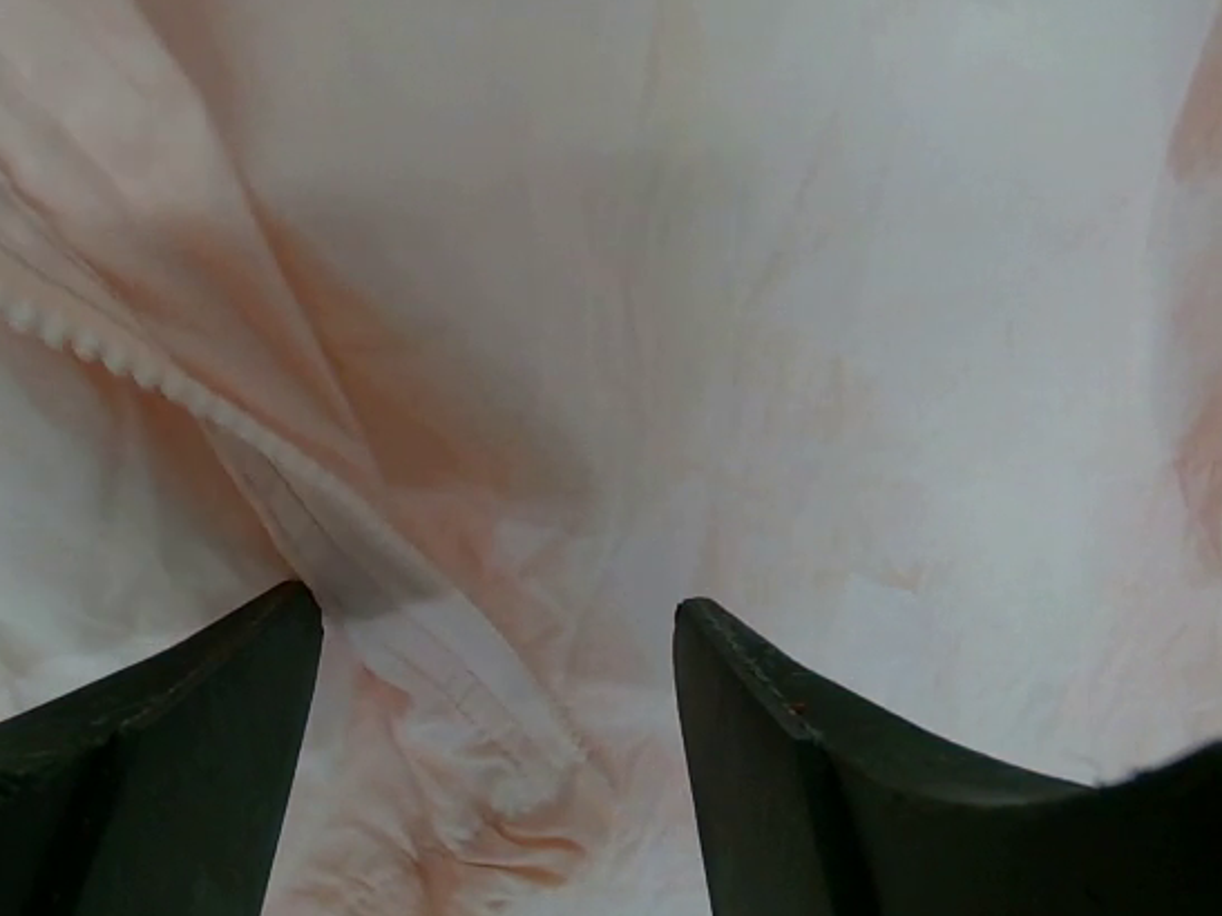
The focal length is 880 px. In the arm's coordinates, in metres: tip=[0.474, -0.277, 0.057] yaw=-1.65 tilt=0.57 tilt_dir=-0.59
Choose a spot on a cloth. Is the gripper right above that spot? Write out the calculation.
Cloth: at (523, 309)
Spot straight below the gripper: (449, 530)
Gap right in the image ≈ 0.016 m
Gap up in the image ≈ 0.044 m
Image right, in the arm's axes = (cos(yaw), sin(yaw)) = (cos(-1.65), sin(-1.65)) = (-0.079, -0.997)
Image up, in the arm's axes = (-sin(yaw), cos(yaw)) = (0.997, -0.079)
Move = gap right * image right + gap up * image up = 0.016 * (-0.079, -0.997) + 0.044 * (0.997, -0.079) = (0.043, -0.019) m
New position = tip + move = (0.474, -0.277) + (0.043, -0.019) = (0.517, -0.296) m
Length of the move = sqrt(0.043^2 + (-0.019)^2) = 0.047 m
Lined up (within 0.02 m)? 0.047 >= 0.02, so no
